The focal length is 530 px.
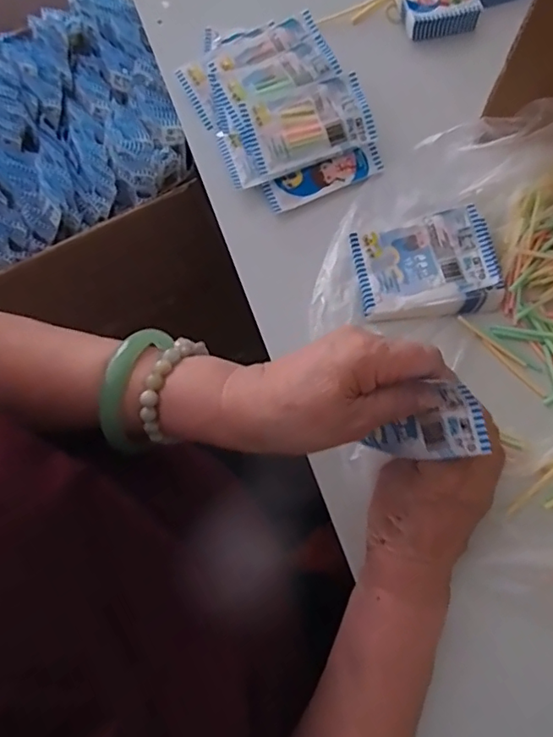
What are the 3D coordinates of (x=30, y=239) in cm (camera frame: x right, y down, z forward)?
(-25.0, -13.7, 57.8)

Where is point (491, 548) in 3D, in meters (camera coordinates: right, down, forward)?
(0.151, 0.124, 0.365)

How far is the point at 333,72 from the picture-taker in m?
0.434

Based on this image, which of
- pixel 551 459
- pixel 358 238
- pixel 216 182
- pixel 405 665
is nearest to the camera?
pixel 405 665

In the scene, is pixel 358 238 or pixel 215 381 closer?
pixel 215 381

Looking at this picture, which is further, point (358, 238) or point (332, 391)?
point (358, 238)

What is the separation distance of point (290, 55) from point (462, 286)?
250mm

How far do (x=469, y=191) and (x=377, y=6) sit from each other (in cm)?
23.6

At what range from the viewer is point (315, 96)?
433 millimetres

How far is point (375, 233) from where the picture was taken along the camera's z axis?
0.416m

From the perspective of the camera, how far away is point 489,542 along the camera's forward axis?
36.7cm

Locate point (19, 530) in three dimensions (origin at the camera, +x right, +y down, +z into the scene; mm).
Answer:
(-106, 67, 247)

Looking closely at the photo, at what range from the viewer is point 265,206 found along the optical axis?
44.9 centimetres

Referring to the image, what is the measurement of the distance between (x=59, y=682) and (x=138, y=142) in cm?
50.7

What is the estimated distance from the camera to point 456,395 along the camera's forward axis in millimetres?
298

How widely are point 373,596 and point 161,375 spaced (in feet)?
0.606

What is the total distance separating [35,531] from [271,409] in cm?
11.8

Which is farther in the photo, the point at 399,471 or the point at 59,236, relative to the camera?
the point at 59,236

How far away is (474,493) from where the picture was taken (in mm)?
312

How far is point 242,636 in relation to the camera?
31.0cm

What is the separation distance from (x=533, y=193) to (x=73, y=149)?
1.595ft

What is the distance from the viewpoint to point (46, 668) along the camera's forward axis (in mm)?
225

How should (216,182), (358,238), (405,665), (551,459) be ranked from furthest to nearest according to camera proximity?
(216,182) > (358,238) > (551,459) > (405,665)
